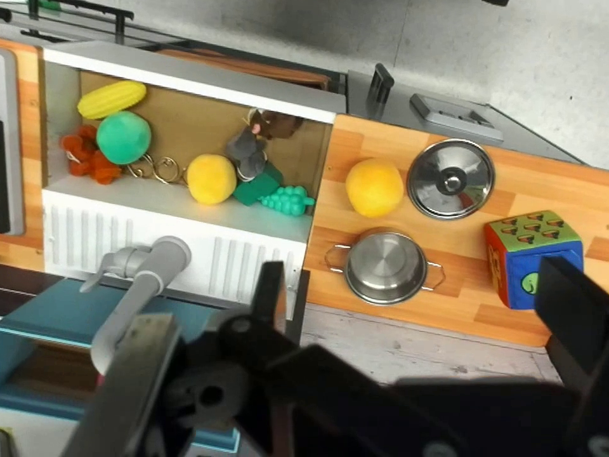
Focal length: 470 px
Prompt: Report the depth value at the metal lid at pixel (451,179). [centimetres] Answer in a sentence.
Response: Its depth is about 51.0 cm.

Prompt: Report the depth value at the spot at pixel (33,254). [centimetres] Answer in a sentence.
Response: Its depth is about 63.6 cm.

Prompt: Report the depth value at the spot at pixel (569,229). [centimetres] Answer in a sentence.
Response: Its depth is about 46.4 cm.

Prompt: Report the depth value at the spot at pixel (259,221). [centimetres] Answer in a sentence.
Response: Its depth is about 61.5 cm.

Prompt: Report the depth value at the spot at pixel (37,221). [centimetres] Answer in a sentence.
Response: Its depth is about 61.9 cm.

Prompt: Report the depth value at the spot at pixel (117,397). [centimetres] Answer in a sentence.
Response: Its depth is about 8.5 cm.

Prompt: At what distance from the camera does the spot at pixel (245,197) appear in centimetres? Tell me briefly.
Response: Somewhere near 64.3 cm.

Prompt: Give me the range from the camera to the spot at pixel (141,214). [centimetres] Tell me briefly.
Response: 58.7 cm.

